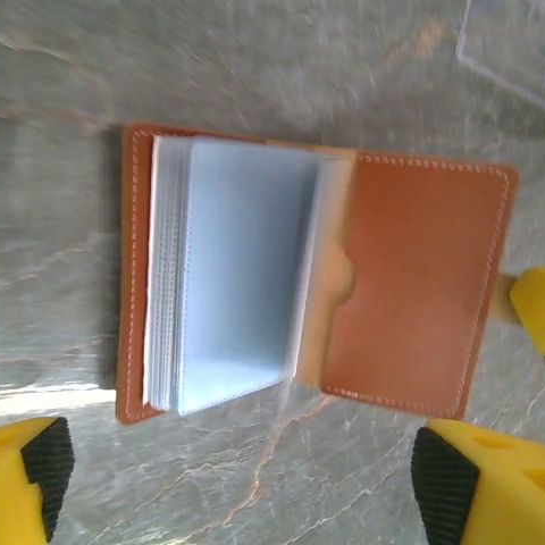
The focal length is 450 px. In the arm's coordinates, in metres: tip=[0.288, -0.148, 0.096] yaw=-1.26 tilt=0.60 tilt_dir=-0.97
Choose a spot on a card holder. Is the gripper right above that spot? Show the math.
Card holder: pixel (412, 233)
Where the gripper would land: (122, 321)
Offset right in the picture ≈ 0.104 m
Offset up in the picture ≈ 0.024 m
Picture right, in the arm's axes = (cos(yaw), sin(yaw)) = (cos(-1.26), sin(-1.26)) = (0.306, -0.952)
Picture up, in the arm's axes = (-sin(yaw), cos(yaw)) = (0.952, 0.306)
Move = offset right × picture right + offset up × picture up = 0.104 × (0.306, -0.952) + 0.024 × (0.952, 0.306) = (0.055, -0.092) m
Goal = tip + move = (0.288, -0.148) + (0.055, -0.092) = (0.343, -0.240) m
Length of the move = √(0.055² + (-0.092)²) = 0.107 m
Lined up (within 0.02 m)? 0.107 ≥ 0.02, so no
